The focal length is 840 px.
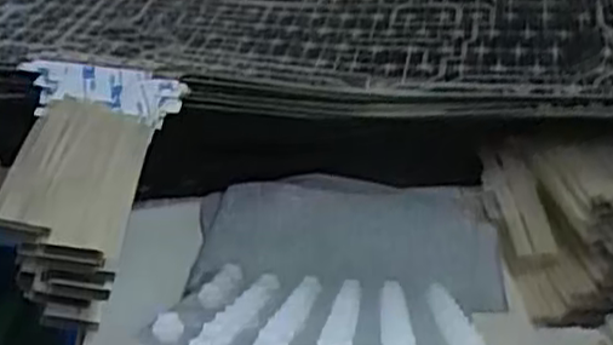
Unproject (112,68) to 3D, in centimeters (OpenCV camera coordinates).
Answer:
(-10.3, -5.5, 44.5)

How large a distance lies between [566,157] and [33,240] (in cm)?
27.5

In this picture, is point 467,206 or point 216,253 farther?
point 467,206

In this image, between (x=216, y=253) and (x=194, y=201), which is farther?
(x=194, y=201)

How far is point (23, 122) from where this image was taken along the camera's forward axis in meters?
0.438

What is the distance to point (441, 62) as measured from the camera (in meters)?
0.462

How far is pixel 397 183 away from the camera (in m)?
0.496

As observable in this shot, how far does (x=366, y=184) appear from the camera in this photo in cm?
49.3

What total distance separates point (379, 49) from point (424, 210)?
9.6 cm

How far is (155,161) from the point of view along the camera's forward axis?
461mm

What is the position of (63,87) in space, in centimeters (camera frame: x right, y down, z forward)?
(-12.6, -4.4, 43.3)

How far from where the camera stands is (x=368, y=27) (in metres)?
0.499

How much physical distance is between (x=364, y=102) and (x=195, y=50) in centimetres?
10.2

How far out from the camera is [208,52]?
46.8 centimetres

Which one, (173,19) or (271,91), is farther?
(173,19)

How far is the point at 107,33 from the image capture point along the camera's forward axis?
0.483 meters

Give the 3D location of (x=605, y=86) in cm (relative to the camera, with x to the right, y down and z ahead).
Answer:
(15.0, -4.3, 42.4)

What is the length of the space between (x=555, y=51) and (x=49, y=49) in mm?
278

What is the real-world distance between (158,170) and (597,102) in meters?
0.236

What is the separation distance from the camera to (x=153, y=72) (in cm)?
44.9

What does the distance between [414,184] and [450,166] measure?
0.090ft
